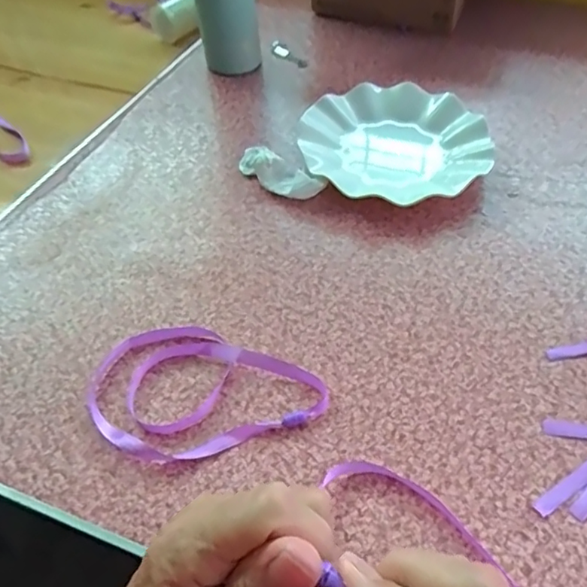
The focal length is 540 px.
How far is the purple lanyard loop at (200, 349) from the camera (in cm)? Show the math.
Opposite edges: (104, 437), (307, 370)
Real span ≈ 14.4 cm
Span in pixels = √((307 - 104)² + (437 - 370)²) = 214 px
Depth = focal length · real span / span in pixels = 540 · 14.4 / 214 = 36.3 cm
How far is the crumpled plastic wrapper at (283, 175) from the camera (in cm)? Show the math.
Opposite edges: (244, 153), (318, 193)
Real span ≈ 8.0 cm
Span in pixels = √((318 - 244)² + (193 - 153)²) = 84 px
Depth = focal length · real span / span in pixels = 540 · 8.0 / 84 = 51.4 cm
